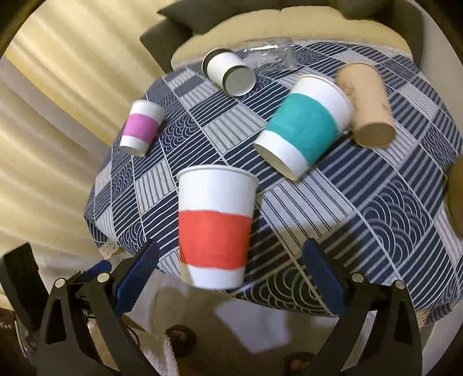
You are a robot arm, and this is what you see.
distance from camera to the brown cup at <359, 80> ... 12.1 cm
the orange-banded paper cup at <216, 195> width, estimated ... 5.7 cm
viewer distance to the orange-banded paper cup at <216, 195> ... 12.6 cm
